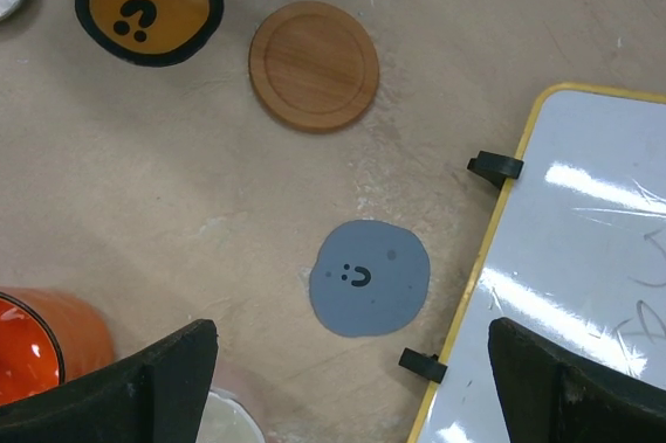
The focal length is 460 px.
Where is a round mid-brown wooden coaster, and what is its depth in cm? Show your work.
Position in the image: (313, 55)
Endpoints: (267, 19), (361, 113)
Span in pixels = sqrt((361 - 267)^2 + (113 - 19)^2) = 133 px
True span: about 8.9 cm
Depth = focal length * true span / span in pixels = 460 * 8.9 / 133 = 30.8 cm
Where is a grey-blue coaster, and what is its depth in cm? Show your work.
Position in the image: (369, 278)
Endpoints: (310, 278), (428, 278)
Span in pixels = 428 - 310 = 118 px
True span: about 8.6 cm
Depth = focal length * true span / span in pixels = 460 * 8.6 / 118 = 33.5 cm
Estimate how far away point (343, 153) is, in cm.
32.5
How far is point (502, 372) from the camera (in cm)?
13.7
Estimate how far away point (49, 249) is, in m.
0.287
